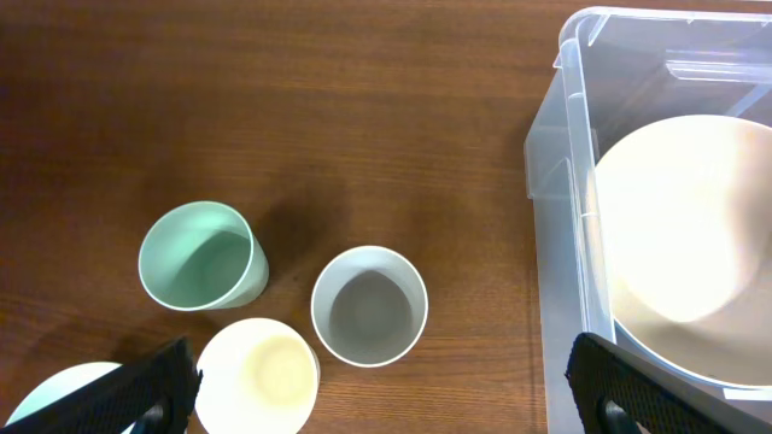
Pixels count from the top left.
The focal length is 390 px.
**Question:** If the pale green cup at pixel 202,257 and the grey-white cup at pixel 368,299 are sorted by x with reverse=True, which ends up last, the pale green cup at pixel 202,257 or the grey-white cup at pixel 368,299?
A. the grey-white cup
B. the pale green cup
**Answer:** B.

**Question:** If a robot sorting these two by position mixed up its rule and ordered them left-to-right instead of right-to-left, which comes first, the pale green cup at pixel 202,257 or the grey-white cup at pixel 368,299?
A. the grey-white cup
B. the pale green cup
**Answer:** B.

